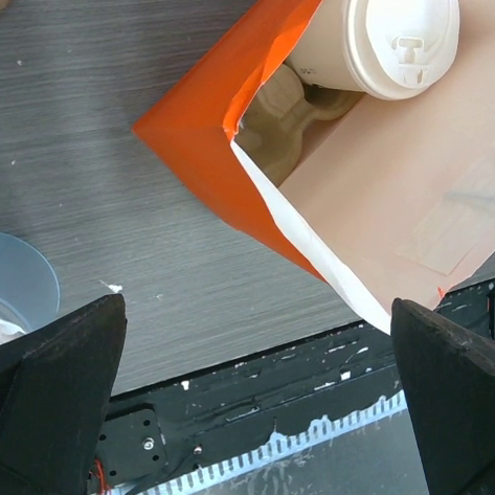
Operator: how far sideways is the white lid @ (x=402, y=44) from the tool tip
Tell me briefly.
Robot: For the white lid @ (x=402, y=44): 9.0 cm right.
Operator: how far sideways is the bag @ (x=386, y=216) from the tool tip
Tell me briefly.
Robot: For the bag @ (x=386, y=216): 6.9 cm right.
Operator: How far is the bag @ (x=386, y=216) from where the picture was taken? Tell me briefly.
Robot: Close to 24.6 cm.
